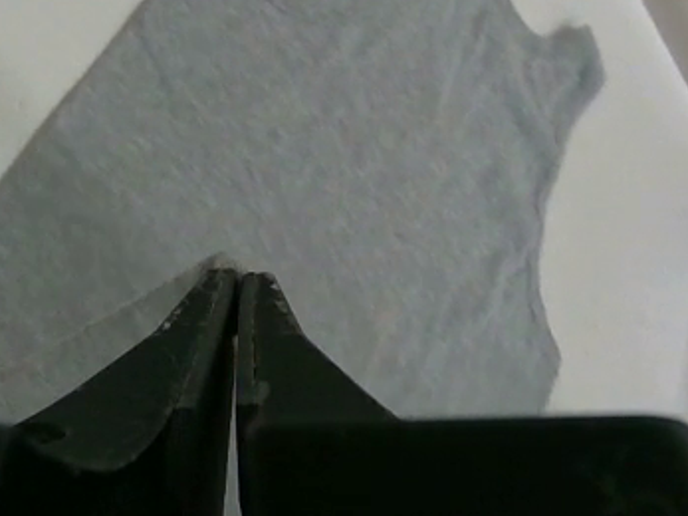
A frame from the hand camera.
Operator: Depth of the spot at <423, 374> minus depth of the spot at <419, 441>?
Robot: Approx. 0.406 m
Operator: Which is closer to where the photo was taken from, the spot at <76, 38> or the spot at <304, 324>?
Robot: The spot at <76, 38>
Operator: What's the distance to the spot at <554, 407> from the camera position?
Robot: Approx. 0.547 m
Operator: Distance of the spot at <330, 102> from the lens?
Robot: Approx. 0.386 m
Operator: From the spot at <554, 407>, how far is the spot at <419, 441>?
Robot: Approx. 0.539 m
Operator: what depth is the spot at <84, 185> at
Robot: Approx. 0.286 m
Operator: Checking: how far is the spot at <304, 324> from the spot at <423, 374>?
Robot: Approx. 0.097 m
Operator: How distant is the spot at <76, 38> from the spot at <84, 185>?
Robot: Approx. 0.057 m
